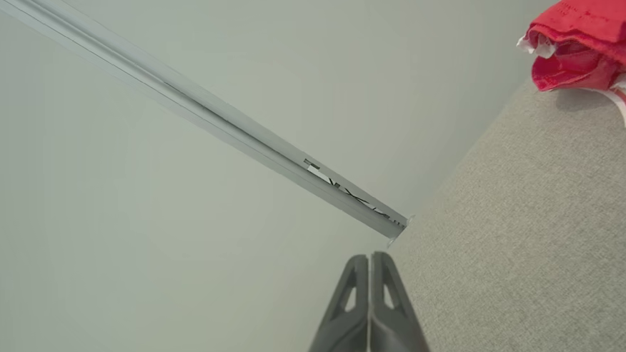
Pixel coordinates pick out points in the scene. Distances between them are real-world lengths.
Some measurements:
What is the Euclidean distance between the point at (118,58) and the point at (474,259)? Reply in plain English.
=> The distance separating the point at (118,58) and the point at (474,259) is roughly 73.1cm.
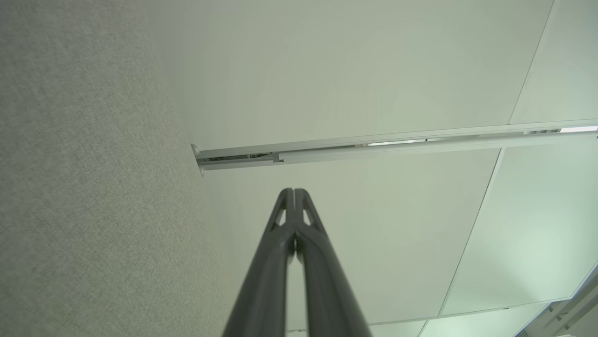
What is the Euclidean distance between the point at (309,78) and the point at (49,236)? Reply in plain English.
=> The distance separating the point at (309,78) and the point at (49,236) is roughly 62.5cm.
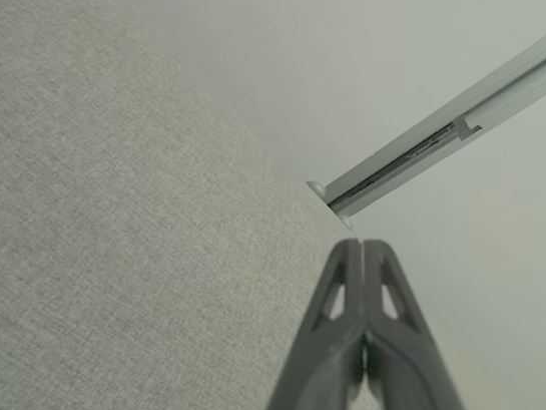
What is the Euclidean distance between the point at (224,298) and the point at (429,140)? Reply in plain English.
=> The distance separating the point at (224,298) and the point at (429,140) is roughly 57.6cm.
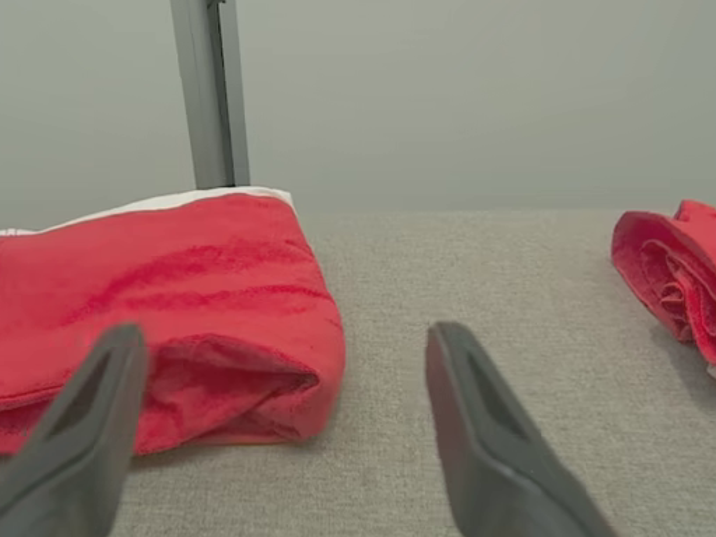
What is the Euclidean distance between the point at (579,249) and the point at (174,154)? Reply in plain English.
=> The distance separating the point at (579,249) and the point at (174,154) is roughly 52.9cm.
